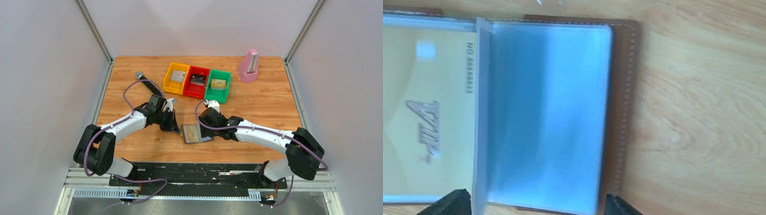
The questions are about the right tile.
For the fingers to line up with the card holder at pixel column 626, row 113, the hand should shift 4 cm right.
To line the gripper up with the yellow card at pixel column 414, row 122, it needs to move 6 cm left.
